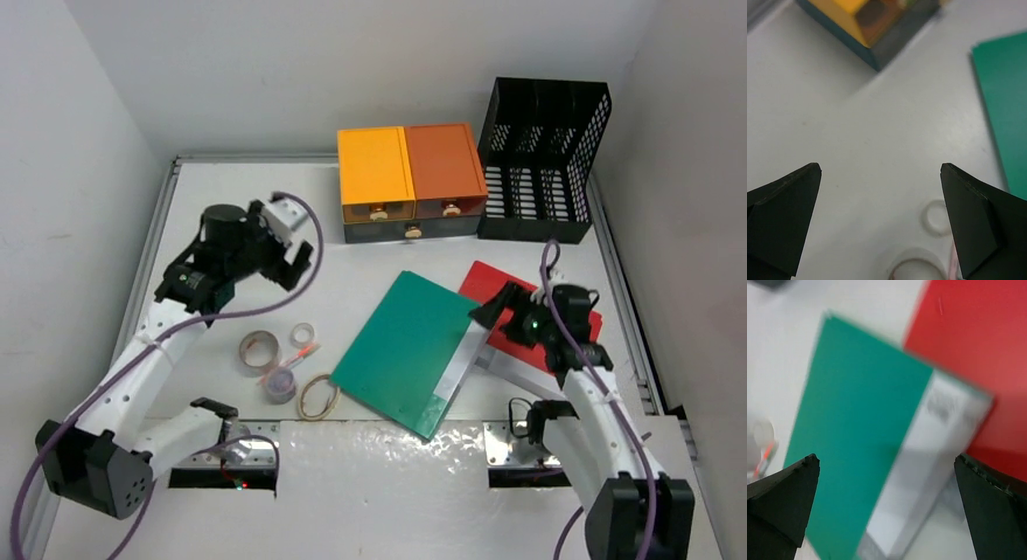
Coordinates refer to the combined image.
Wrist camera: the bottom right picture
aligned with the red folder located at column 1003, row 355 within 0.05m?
No.
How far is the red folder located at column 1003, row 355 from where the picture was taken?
Estimated at 0.181m.
